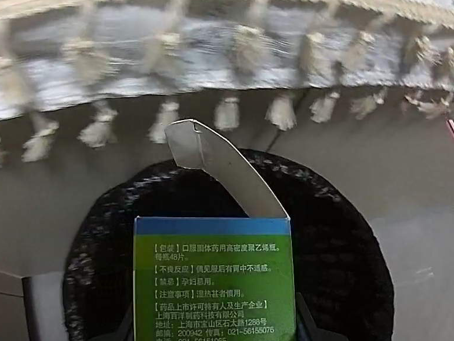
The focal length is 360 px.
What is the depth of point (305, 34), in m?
0.131
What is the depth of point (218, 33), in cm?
12.5
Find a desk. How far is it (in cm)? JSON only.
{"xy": [159, 10], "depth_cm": 10.7}
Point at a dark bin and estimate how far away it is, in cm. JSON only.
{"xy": [330, 245], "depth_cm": 35.5}
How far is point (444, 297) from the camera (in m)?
1.006
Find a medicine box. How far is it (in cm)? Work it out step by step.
Pixel: (215, 340)
Edge pixels: (133, 295), (294, 291)
Size in the image = sqrt((294 - 133)^2 + (295 - 291)^2) = 161 px
True size ≈ 4.5 cm
Distance = focal length * true size / size in the image = 360 * 4.5 / 161 = 10.1 cm
